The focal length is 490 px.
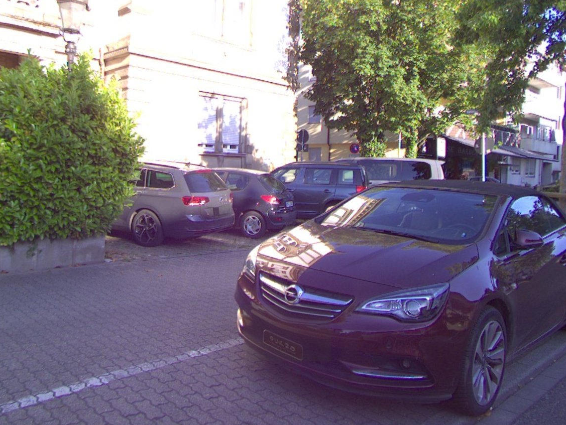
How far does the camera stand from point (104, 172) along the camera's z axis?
21.2 ft

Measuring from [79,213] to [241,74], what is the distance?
1148cm

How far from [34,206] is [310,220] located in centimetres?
362

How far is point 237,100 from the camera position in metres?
17.1

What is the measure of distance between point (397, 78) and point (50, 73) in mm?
12266

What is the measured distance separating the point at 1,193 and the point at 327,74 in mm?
17643

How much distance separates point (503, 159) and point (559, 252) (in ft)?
125

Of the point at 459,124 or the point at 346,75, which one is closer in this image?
the point at 346,75

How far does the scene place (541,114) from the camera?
43130mm

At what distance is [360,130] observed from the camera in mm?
19674

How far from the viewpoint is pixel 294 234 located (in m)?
4.16

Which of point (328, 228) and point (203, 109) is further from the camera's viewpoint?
point (203, 109)

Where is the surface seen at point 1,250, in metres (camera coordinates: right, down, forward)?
(-3.53, 0.48, 5.78)

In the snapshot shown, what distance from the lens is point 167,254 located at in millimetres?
7694

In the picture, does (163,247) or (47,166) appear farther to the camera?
(163,247)

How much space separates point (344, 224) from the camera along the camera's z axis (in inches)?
164

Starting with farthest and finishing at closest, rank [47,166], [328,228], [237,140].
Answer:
[237,140] → [47,166] → [328,228]

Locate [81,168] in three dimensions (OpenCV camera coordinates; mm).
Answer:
(-2663, -550, 6203)

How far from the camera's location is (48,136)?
5798mm

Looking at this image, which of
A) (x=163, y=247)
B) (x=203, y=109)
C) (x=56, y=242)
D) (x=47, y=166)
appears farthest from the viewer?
(x=203, y=109)

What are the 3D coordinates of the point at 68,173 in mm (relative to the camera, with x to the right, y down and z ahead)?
(-2781, -484, 6087)

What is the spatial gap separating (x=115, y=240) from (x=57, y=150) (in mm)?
3082

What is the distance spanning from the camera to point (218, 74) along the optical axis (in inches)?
628
